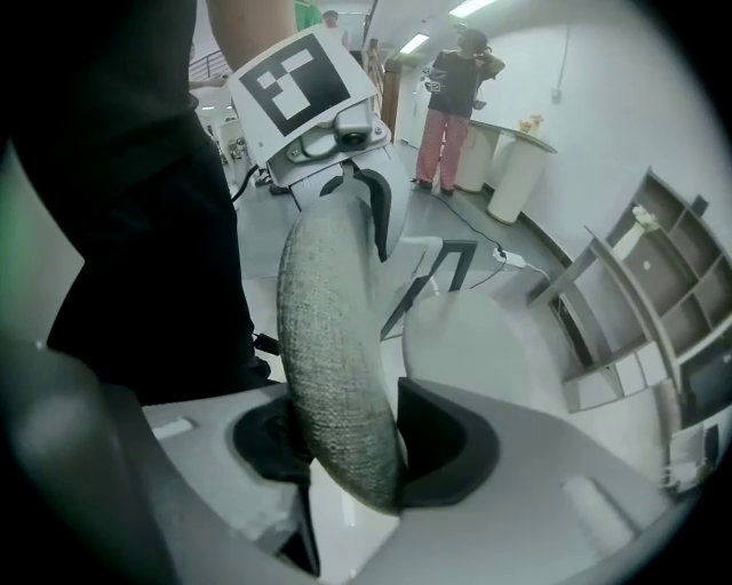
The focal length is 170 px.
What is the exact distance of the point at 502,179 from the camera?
1135 mm

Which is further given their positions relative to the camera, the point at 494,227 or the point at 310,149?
the point at 494,227

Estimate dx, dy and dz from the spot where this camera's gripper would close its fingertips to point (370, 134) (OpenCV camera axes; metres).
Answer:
(0.010, -0.187, 0.011)

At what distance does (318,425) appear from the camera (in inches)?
2.65

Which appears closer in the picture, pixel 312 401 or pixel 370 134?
pixel 312 401

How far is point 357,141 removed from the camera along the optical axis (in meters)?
0.120

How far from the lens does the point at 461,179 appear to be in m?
1.664

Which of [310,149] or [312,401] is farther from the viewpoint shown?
[310,149]

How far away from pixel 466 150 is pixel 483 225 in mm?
1034

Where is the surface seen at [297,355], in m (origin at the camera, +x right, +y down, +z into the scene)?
(-0.032, 0.030, 0.074)

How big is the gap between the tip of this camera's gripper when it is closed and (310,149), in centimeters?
18.1

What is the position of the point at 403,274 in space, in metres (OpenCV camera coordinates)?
(0.051, -0.022, 0.236)

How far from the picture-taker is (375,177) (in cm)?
14.7

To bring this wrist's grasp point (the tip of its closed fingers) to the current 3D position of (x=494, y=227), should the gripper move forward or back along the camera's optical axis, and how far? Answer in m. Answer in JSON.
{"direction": "forward", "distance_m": 1.128}

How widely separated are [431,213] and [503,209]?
743 millimetres

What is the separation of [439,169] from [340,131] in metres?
2.077

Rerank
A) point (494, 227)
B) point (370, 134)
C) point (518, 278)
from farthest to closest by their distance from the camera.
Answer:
point (494, 227), point (518, 278), point (370, 134)

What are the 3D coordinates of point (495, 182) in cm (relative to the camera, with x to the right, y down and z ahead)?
(159.4, -134.1, 162.1)

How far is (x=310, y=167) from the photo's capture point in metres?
0.131

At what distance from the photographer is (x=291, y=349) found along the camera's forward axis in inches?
2.96

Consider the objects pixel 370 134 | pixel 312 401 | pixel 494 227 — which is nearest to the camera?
pixel 312 401

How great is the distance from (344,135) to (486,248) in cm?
126.4

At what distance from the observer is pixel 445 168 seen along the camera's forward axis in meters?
1.526

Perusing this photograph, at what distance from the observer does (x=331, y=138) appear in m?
0.119

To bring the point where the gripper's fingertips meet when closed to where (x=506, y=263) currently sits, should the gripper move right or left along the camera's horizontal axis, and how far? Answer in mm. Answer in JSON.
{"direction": "right", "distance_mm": 915}

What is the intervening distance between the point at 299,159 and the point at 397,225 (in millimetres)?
113
